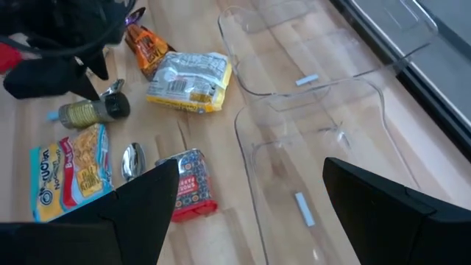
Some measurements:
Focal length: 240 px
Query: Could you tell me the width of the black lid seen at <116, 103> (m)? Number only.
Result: 0.038
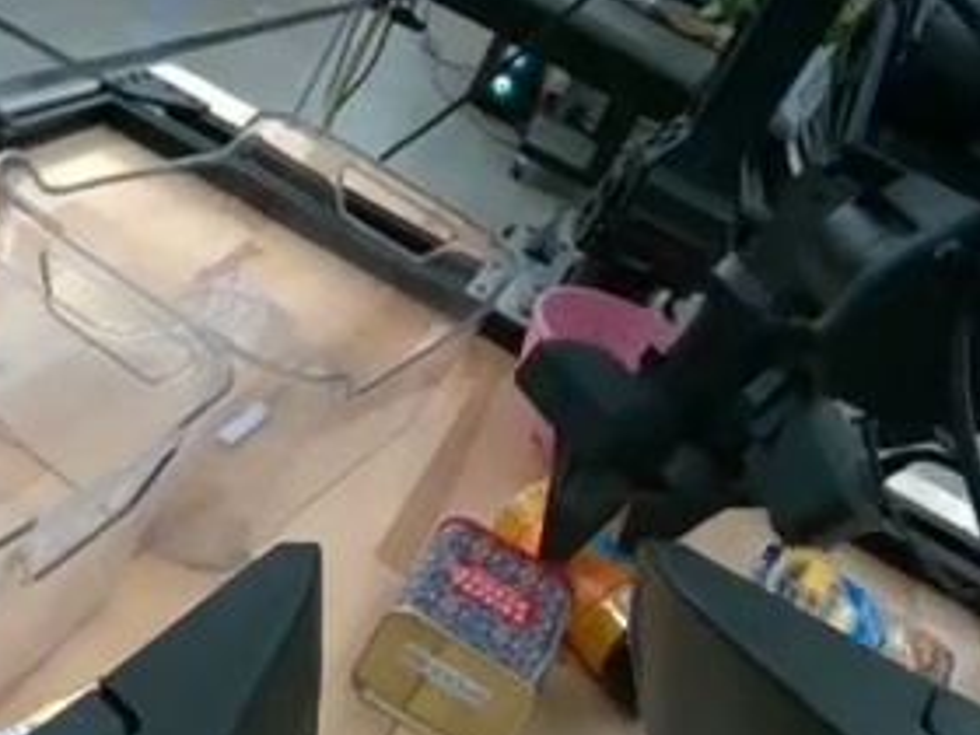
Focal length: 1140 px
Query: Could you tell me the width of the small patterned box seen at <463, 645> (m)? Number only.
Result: 0.060
